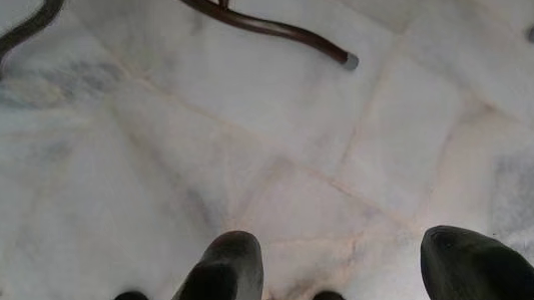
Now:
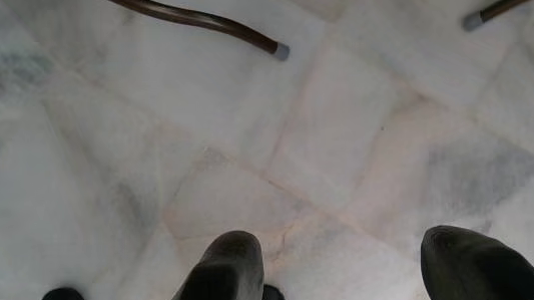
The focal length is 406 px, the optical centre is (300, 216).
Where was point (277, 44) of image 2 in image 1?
[347, 54]
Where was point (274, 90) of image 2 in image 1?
[342, 99]
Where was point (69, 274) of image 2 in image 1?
[138, 279]
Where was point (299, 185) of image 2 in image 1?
[368, 193]
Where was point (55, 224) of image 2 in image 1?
[125, 229]
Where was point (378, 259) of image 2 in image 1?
hidden
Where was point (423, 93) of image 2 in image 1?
[489, 104]
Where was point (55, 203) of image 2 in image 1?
[125, 208]
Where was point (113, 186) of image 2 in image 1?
[183, 192]
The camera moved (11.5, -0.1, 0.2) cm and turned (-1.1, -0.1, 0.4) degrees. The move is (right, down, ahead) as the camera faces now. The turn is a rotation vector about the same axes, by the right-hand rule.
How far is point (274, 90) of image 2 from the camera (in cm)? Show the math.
Same point in image 1: (342, 99)
Lens distortion: small
Corrected for the turn = (342, 99) rotated by (1.1, 0.1, -0.4) degrees = (342, 90)
Disparity in x = 342 - 274 = 68 px
Pixels from centre = 342 - 300 = 42 px
Depth = (focal length * move right - pixels from centre * move ahead) / disparity = (406 * 11.5 - 42 * 0.2) / 68 = (4669 - 8.4) / 68 = 4660.6 / 68 = 68.5 cm
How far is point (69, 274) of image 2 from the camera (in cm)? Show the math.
Same point in image 1: (138, 279)
Lens distortion: small
Corrected for the turn = (138, 279) rotated by (1.1, 0.1, -0.4) degrees = (140, 272)
Disparity in x = 140 - 69 = 71 px
Pixels from centre = 140 - 300 = -160 px
Depth = (focal length * move right - pixels from centre * move ahead) / disparity = (406 * 11.5 - (-160) * 0.2) / 71 = (4669 - (-32)) / 71 = 4701 / 71 = 66.2 cm
